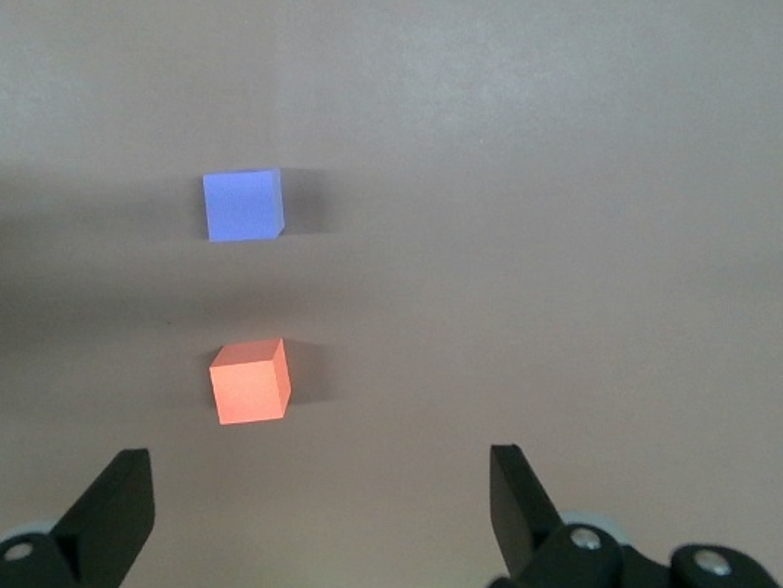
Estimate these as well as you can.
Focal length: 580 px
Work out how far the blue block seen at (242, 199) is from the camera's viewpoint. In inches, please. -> 20 inches
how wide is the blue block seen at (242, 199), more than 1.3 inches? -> yes
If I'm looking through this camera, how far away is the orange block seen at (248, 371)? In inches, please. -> 21 inches
